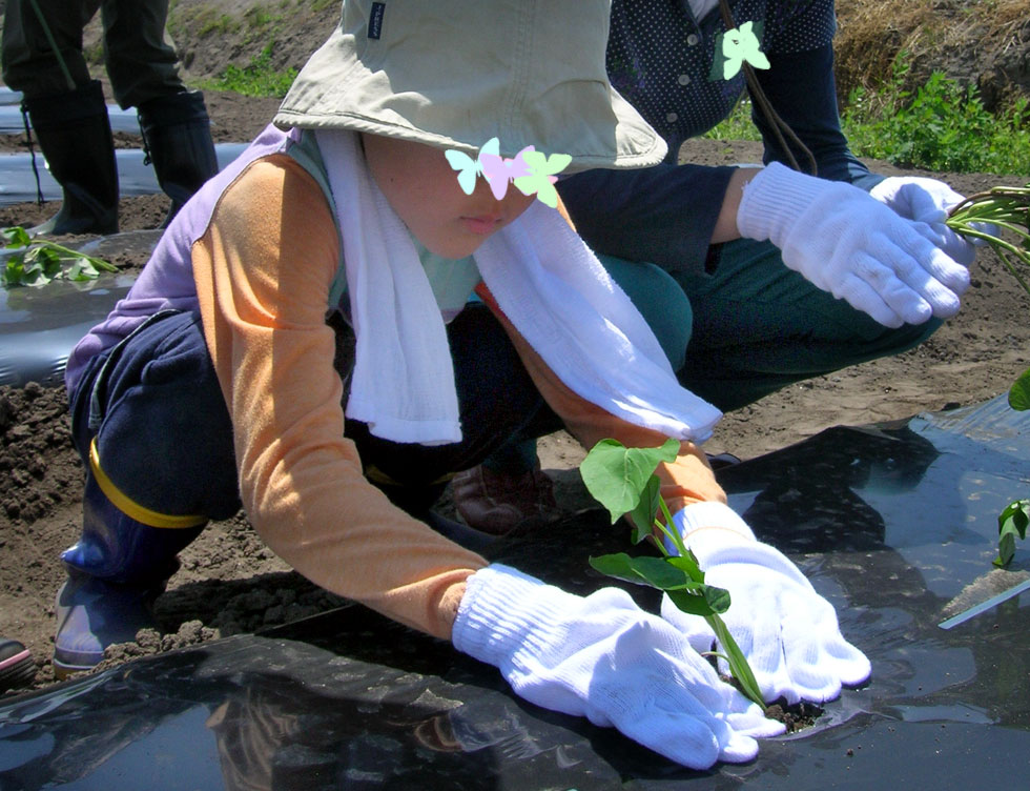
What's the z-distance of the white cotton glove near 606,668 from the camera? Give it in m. roughly 1.07 m
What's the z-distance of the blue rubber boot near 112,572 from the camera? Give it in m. roughly 1.35 m
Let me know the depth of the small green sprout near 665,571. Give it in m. roughly 1.05 m
